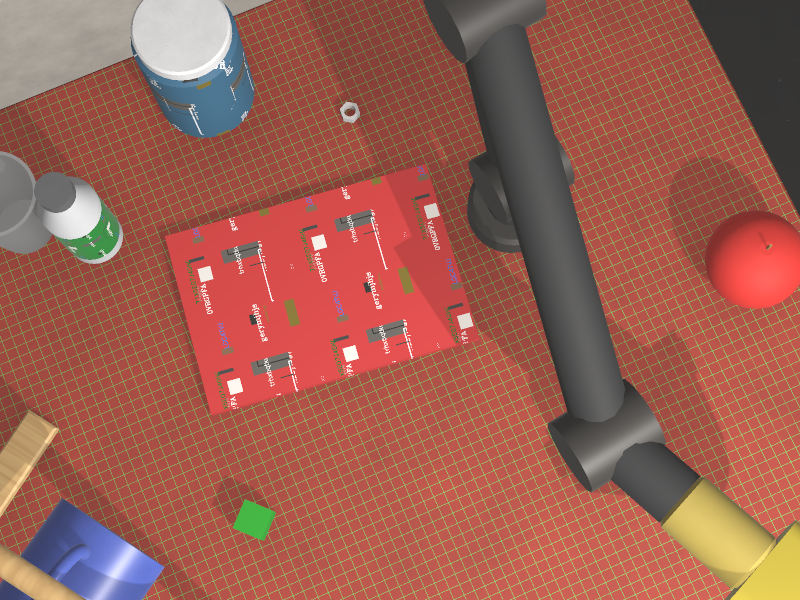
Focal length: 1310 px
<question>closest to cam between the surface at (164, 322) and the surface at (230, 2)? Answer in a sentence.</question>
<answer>The surface at (164, 322) is in front.</answer>
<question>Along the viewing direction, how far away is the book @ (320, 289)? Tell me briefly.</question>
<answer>Estimated at 114.9 cm.</answer>
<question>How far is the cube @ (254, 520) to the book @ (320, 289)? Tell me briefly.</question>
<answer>~20.8 cm</answer>
